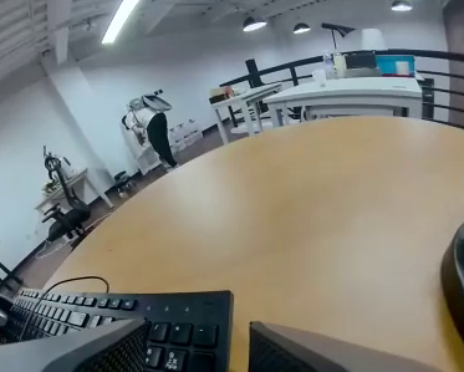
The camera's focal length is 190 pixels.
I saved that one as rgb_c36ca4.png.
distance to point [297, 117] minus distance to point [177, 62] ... -124 centimetres
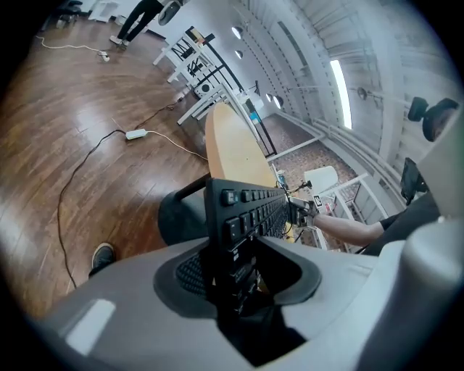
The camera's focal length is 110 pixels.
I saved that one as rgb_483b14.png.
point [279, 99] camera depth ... 328 centimetres
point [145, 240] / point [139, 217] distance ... 16 centimetres
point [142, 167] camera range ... 71 centimetres
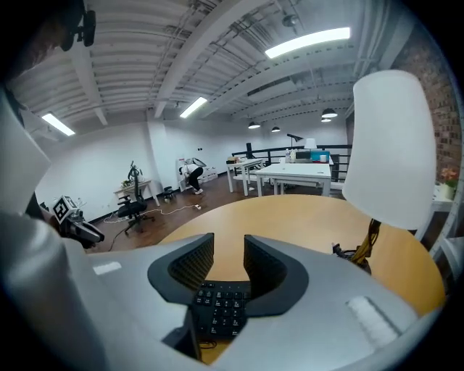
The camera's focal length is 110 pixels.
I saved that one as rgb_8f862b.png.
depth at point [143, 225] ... 193 centimetres
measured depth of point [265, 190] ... 265 centimetres
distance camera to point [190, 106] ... 243 centimetres
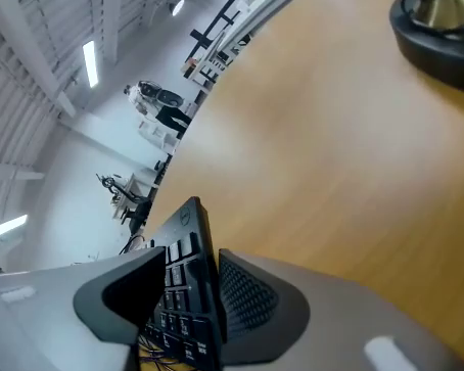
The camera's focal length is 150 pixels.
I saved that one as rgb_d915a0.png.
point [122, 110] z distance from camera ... 301 centimetres
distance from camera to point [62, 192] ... 234 centimetres
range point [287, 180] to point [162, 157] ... 417 centimetres
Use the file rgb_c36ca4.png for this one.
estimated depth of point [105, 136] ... 323 centimetres
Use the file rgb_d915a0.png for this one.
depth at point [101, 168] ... 291 centimetres
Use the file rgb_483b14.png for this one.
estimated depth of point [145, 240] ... 55 centimetres
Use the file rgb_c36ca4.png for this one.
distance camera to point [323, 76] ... 141 centimetres
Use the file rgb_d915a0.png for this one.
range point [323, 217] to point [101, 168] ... 429 centimetres
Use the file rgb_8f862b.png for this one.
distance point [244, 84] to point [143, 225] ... 434 centimetres
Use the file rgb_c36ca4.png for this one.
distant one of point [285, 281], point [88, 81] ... Point [88, 81]
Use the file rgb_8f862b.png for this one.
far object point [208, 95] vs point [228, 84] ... Point [208, 95]
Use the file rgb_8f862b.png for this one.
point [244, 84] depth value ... 240 centimetres
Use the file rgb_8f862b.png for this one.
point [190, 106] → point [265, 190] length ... 294 centimetres
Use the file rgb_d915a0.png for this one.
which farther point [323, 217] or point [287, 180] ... Point [287, 180]
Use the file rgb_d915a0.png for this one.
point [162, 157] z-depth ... 380 centimetres
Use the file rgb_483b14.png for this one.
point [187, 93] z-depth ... 174 centimetres
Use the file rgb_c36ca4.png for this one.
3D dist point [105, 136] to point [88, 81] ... 118 centimetres
